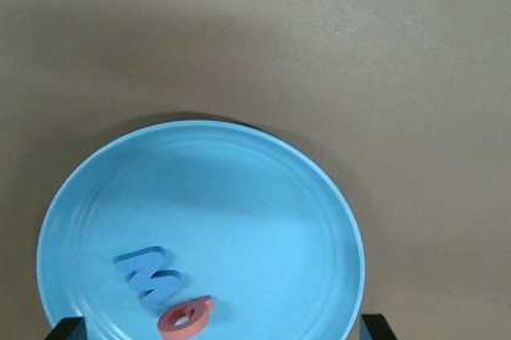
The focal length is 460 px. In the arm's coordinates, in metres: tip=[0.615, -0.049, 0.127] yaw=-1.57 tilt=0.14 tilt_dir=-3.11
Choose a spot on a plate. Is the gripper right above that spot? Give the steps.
Plate: at (265, 211)
Spot straight below the gripper: (234, 198)
Offset right in the image ≈ 0.019 m
Offset up in the image ≈ -0.010 m
Image right, in the arm's axes = (cos(yaw), sin(yaw)) = (cos(-1.57), sin(-1.57)) = (0.001, -1.000)
Image up, in the arm's axes = (-sin(yaw), cos(yaw)) = (1.000, 0.001)
Move = offset right × image right + offset up × image up = 0.019 × (0.001, -1.000) + (-0.010) × (1.000, 0.001) = (-0.010, -0.019) m
New position = tip + move = (0.615, -0.049) + (-0.010, -0.019) = (0.605, -0.068) m
Distance to move = √((-0.010)² + (-0.019)²) = 0.021 m
Lined up (within 0.02 m)? 0.021 ≥ 0.02, so no
